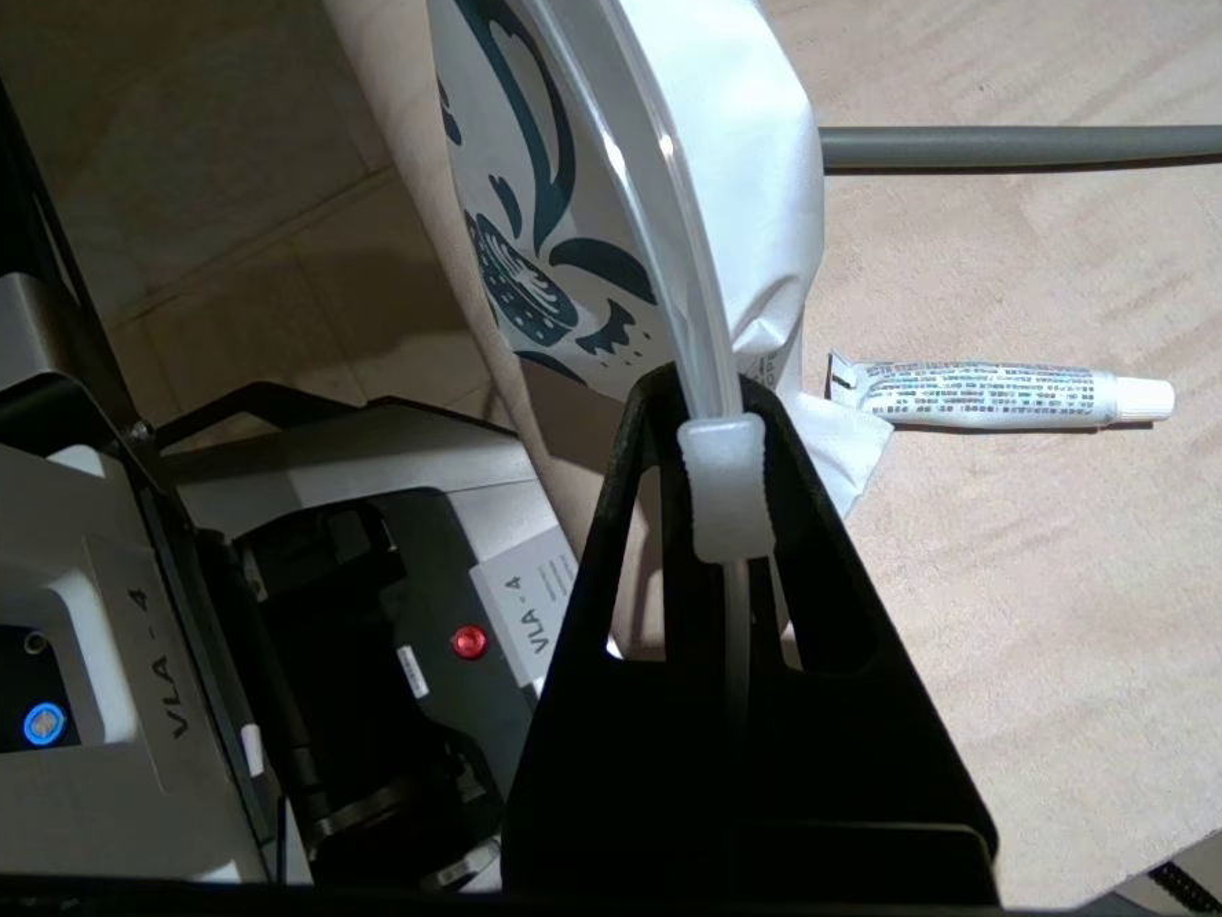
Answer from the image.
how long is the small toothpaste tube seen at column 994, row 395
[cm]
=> around 7.5 cm
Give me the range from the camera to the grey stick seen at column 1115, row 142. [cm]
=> Maybe 21.3 cm.
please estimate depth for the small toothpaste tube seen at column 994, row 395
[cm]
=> Around 19.6 cm.
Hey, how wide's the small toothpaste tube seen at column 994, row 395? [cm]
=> My estimate is 1.5 cm.
